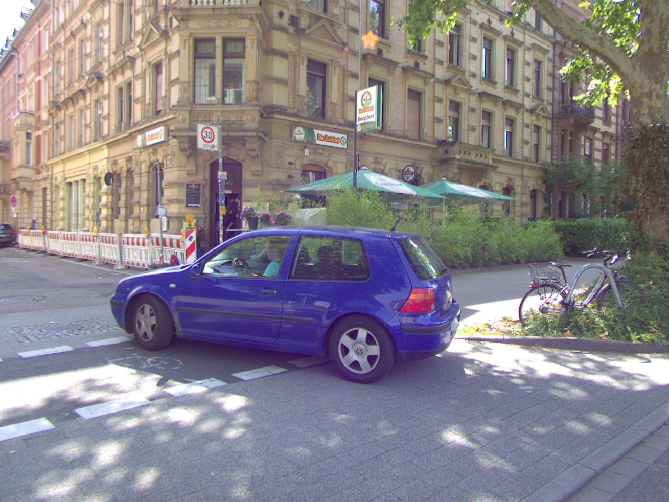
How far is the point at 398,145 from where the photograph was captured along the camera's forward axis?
2218 cm

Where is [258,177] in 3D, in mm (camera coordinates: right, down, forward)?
(-2641, -2475, 17539)

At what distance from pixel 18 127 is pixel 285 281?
1474 inches

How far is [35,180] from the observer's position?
3467 centimetres

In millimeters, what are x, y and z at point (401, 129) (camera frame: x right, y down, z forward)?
(2976, -5140, 22275)

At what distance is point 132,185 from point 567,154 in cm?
2439

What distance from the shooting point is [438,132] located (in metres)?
23.9

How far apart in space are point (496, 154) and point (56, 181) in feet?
85.0

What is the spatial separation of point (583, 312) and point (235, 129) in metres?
12.2

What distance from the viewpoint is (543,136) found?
31.0 meters

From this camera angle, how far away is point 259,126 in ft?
56.6

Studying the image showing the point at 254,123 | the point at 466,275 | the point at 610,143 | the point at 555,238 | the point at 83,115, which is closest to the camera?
the point at 466,275

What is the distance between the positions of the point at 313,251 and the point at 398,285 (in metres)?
1.09

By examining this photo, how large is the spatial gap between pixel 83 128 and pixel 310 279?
85.9 feet

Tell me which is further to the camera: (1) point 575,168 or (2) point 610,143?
(2) point 610,143

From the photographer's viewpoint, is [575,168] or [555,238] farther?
[575,168]

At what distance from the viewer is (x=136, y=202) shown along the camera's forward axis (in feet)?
66.9

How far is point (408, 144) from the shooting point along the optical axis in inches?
887

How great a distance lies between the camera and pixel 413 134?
23170mm

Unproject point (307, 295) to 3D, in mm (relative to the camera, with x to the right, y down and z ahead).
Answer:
(-261, 414, 4949)

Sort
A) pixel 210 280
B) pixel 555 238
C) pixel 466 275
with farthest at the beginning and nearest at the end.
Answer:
pixel 555 238 → pixel 466 275 → pixel 210 280

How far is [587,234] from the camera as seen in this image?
21387 millimetres

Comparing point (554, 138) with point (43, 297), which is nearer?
point (43, 297)
